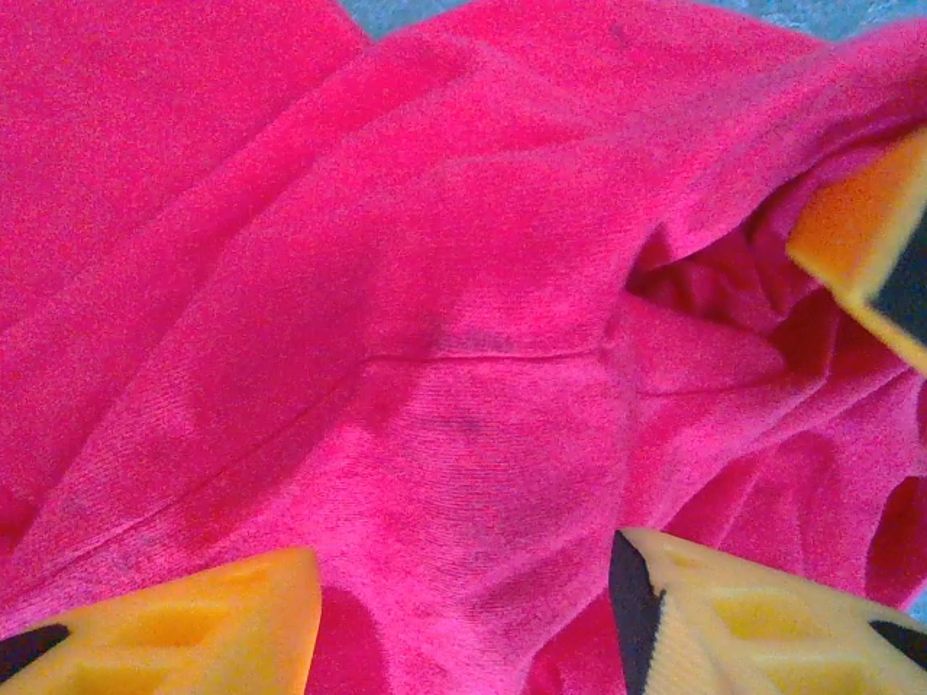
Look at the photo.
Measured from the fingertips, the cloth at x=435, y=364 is 4 cm away.
